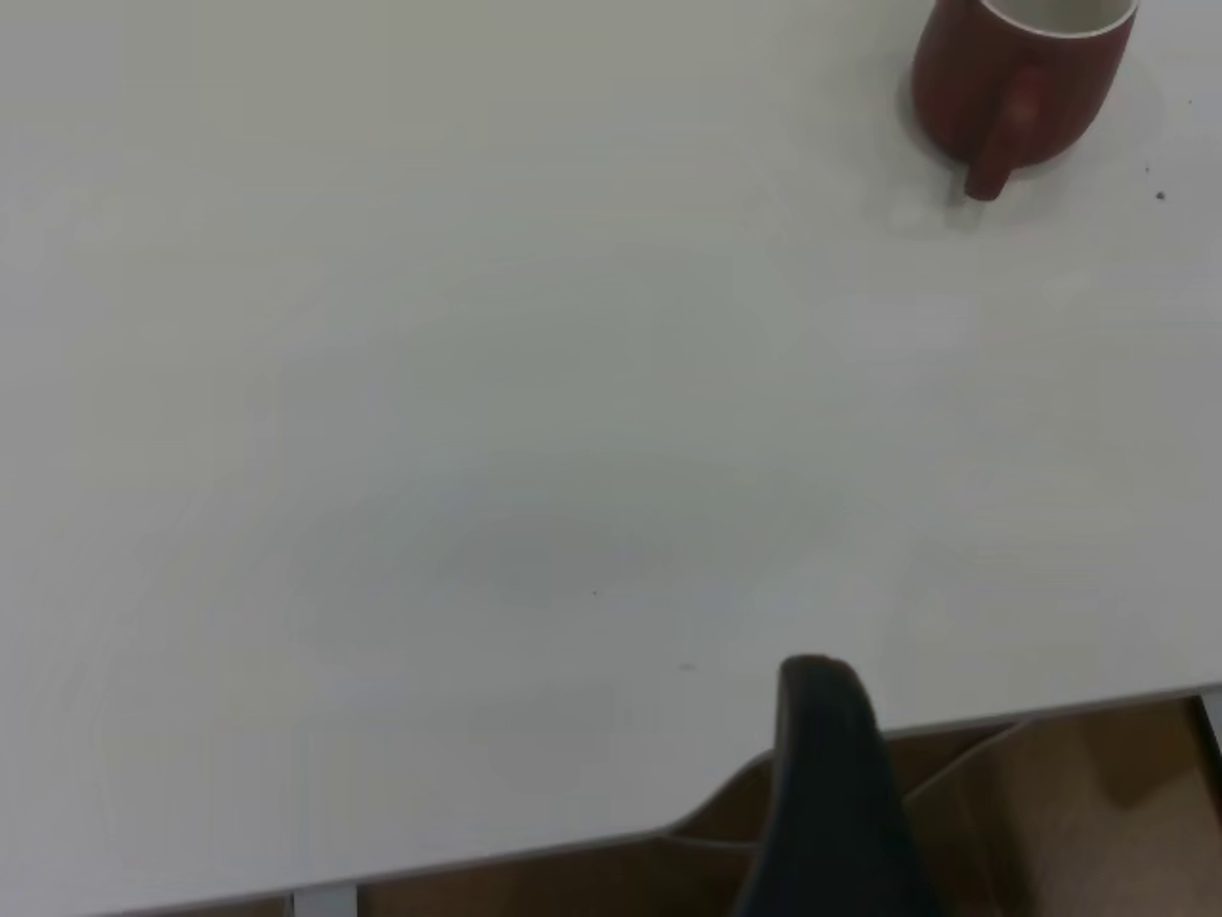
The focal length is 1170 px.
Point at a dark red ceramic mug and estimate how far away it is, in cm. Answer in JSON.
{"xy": [1012, 75], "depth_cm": 51.3}
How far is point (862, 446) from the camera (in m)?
0.512
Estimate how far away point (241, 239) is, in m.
0.551
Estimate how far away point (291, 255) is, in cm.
54.8
